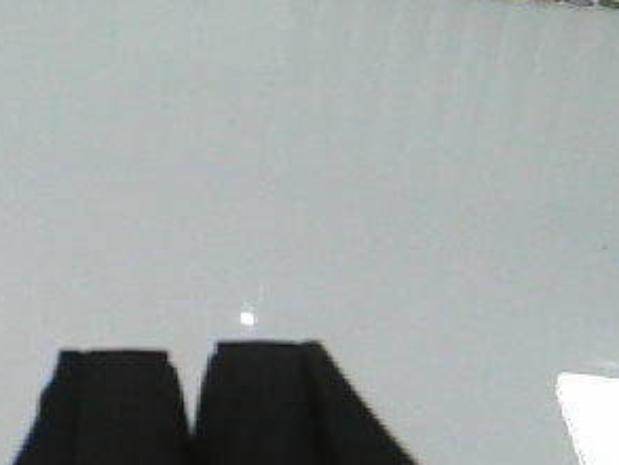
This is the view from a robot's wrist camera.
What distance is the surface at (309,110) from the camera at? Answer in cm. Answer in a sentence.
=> That's 64.1 centimetres.
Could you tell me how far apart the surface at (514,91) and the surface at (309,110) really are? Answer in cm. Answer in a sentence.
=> I get 15.3 centimetres.
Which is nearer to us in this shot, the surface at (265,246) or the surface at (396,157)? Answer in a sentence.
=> It's the surface at (265,246).
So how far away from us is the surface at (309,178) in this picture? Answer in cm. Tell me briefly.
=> Around 56.4 centimetres.
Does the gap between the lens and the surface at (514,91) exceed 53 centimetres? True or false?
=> True
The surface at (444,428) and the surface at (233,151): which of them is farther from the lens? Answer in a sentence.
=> The surface at (233,151) is deeper.
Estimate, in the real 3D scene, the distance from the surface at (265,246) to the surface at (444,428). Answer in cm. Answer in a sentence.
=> They're about 13.2 centimetres apart.
